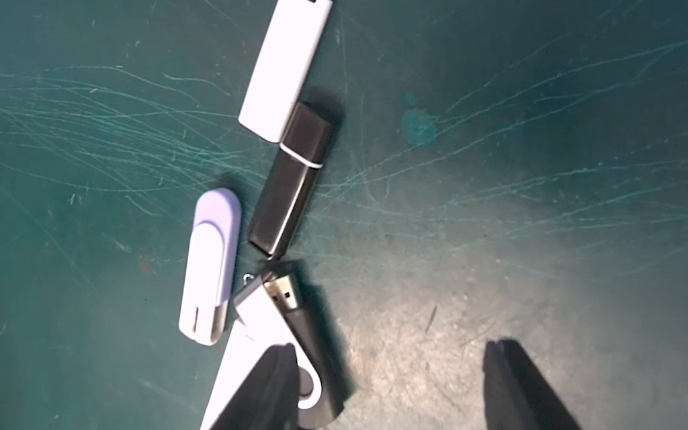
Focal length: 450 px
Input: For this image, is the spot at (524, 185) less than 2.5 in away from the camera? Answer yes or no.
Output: No
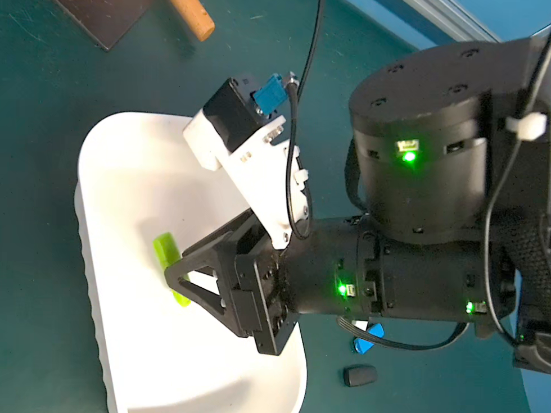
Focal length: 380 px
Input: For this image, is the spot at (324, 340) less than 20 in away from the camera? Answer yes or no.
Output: Yes
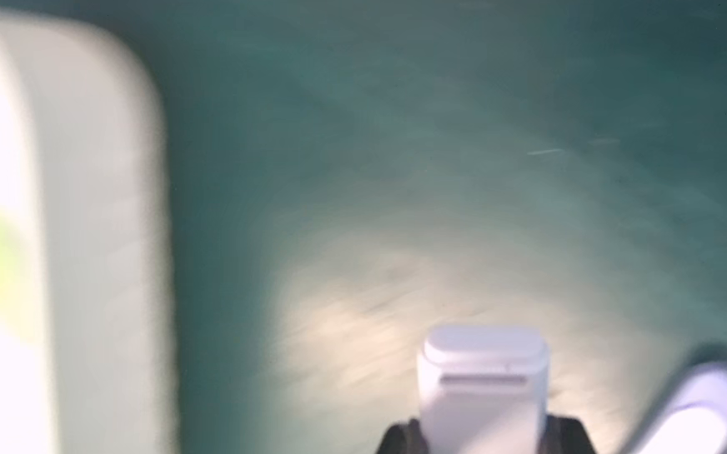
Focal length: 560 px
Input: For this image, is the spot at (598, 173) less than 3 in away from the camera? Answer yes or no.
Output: No
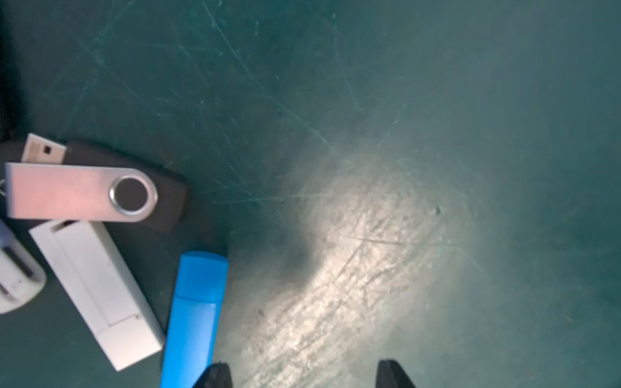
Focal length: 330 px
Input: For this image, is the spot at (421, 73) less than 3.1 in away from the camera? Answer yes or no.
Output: No
